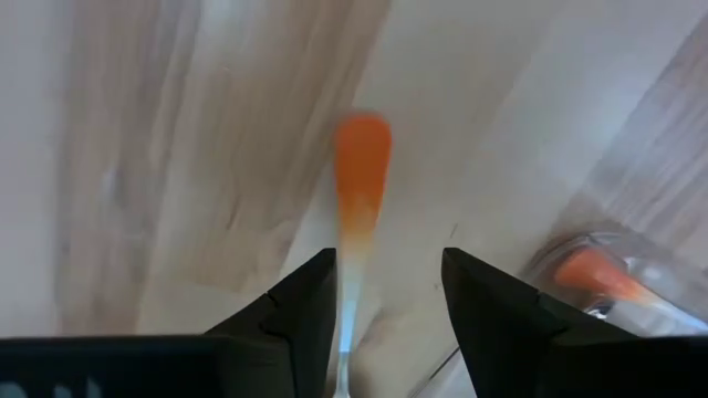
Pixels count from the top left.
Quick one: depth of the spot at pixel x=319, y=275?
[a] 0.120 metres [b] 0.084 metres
b
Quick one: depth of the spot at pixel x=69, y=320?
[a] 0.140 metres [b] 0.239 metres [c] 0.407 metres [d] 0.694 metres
a
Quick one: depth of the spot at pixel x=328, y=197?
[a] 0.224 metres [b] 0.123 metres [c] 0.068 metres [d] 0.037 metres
b
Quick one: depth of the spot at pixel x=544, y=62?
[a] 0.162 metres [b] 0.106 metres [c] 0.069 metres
b
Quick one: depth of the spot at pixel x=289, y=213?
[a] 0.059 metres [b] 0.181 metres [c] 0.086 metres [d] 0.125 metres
d
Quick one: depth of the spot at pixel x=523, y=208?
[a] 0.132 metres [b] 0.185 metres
a
